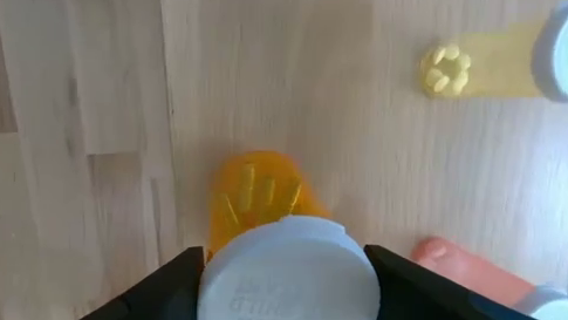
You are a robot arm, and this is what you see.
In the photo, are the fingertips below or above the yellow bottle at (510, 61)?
below

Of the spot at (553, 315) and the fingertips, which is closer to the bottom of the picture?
the spot at (553, 315)

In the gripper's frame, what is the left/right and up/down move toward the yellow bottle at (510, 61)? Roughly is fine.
67 millimetres to the right, 54 millimetres up

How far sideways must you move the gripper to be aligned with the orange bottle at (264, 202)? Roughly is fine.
7 millimetres to the left

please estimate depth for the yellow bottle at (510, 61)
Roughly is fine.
114 millimetres

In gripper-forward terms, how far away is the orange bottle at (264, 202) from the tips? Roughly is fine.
16 millimetres

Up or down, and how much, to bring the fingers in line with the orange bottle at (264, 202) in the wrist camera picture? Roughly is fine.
11 millimetres up

